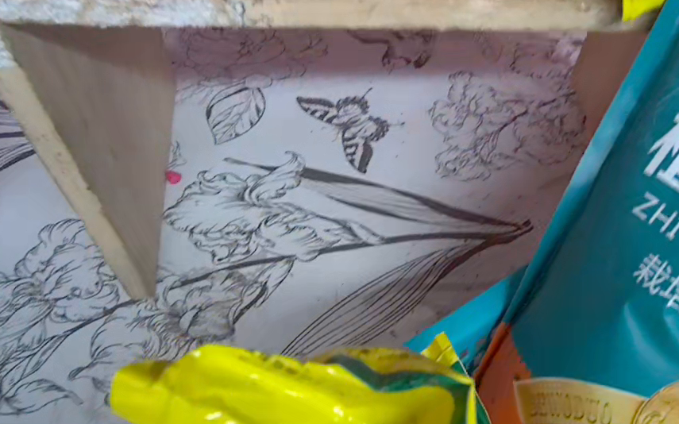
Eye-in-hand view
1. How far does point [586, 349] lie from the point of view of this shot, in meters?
Looks like 0.189 meters.
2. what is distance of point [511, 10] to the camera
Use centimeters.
Approximately 21.7 centimeters.
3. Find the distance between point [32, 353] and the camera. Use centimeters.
36.7 centimeters, roughly.
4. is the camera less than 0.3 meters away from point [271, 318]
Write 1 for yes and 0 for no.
0
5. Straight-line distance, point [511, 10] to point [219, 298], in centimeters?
Around 26.0 centimeters.
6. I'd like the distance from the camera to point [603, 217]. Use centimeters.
Point [603, 217] sits about 20.4 centimeters away.
